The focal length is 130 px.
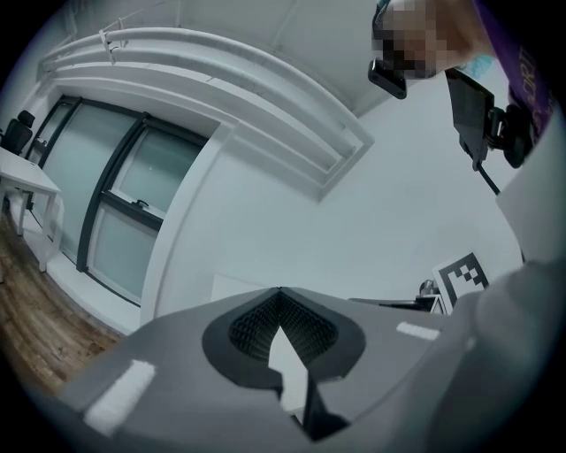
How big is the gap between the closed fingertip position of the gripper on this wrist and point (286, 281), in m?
1.001

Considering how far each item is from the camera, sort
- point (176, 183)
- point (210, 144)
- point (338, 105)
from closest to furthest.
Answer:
point (338, 105)
point (210, 144)
point (176, 183)

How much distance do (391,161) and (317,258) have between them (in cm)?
81.6

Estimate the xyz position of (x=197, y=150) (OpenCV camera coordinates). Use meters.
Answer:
(-0.797, -0.699, 1.042)

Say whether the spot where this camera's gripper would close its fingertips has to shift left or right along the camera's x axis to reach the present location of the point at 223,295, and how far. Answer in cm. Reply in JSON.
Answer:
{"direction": "left", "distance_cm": 29.4}

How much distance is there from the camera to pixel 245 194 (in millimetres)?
924

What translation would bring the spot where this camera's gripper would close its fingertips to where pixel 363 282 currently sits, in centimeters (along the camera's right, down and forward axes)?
(38.6, 22.6, 44.6)

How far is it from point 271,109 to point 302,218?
0.958 meters

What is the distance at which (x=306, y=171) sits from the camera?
115.9 cm

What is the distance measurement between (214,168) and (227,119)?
1.452 ft

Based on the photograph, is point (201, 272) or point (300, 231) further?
point (300, 231)

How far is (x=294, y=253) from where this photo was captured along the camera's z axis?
106.1 cm

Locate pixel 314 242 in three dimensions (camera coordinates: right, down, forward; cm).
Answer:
(25.3, 14.3, 102.8)

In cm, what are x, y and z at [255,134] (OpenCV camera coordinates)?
(-22.5, -75.6, 97.4)

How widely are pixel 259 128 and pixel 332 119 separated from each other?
0.899 meters

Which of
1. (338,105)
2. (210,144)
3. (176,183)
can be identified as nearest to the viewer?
(338,105)

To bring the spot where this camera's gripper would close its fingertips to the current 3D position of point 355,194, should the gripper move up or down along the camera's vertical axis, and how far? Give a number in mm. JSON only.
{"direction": "up", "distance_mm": 264}

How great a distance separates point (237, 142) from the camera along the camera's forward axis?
2.994 ft

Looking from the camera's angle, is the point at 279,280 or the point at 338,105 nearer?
the point at 338,105

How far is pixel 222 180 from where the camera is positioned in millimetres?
862

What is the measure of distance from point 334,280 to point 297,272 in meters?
0.385

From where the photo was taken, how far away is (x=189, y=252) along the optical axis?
2.470ft

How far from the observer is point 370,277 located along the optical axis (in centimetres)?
54.1

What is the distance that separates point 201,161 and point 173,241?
1.824 feet

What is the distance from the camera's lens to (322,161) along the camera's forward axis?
4.071 ft

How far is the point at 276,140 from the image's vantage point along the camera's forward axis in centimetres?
105.4

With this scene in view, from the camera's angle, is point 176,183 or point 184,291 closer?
point 184,291
